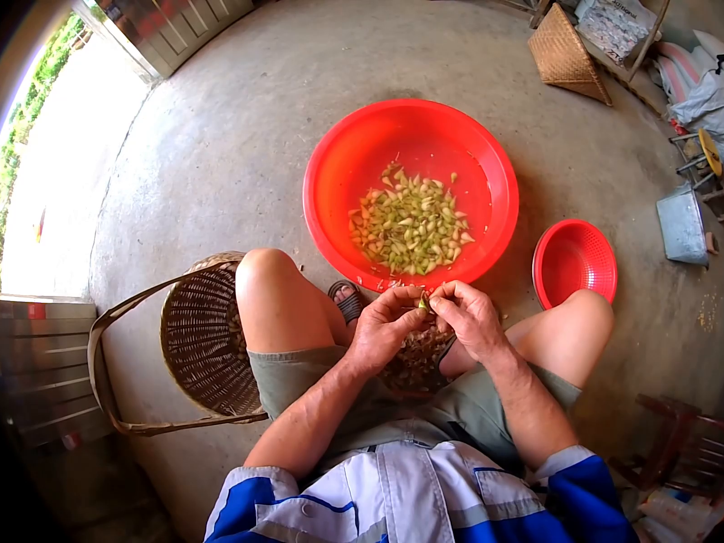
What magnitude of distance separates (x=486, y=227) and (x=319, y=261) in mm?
511

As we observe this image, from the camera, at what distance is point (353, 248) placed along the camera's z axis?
80.1cm

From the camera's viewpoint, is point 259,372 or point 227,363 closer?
point 259,372

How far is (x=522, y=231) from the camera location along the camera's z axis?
798 mm

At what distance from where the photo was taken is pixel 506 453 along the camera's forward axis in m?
0.33

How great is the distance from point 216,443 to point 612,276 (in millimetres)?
1605

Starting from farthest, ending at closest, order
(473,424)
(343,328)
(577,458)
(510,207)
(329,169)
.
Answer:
(329,169) → (510,207) → (343,328) → (473,424) → (577,458)

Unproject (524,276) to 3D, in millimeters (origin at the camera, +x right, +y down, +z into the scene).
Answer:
(515, 16, 782)

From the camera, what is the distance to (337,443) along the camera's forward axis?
36.4 centimetres

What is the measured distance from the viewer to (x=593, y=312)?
1.041 ft

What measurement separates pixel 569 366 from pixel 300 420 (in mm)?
395

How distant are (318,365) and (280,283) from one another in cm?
13.0

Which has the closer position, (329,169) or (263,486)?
(263,486)

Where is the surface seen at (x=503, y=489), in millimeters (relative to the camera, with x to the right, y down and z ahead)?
(123, 207, 176)

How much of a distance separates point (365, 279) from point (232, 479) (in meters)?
0.52

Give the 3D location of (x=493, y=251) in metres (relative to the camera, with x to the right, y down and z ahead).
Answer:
(0.336, -0.054, 0.659)

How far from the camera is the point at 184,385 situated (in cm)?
59.0

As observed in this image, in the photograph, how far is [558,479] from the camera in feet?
0.63

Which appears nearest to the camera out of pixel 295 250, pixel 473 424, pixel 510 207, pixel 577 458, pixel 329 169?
pixel 577 458

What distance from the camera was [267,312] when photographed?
1.210ft

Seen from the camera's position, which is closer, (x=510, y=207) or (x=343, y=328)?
(x=343, y=328)

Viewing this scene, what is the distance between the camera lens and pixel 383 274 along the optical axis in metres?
0.77

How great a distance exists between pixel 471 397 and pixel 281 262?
380mm
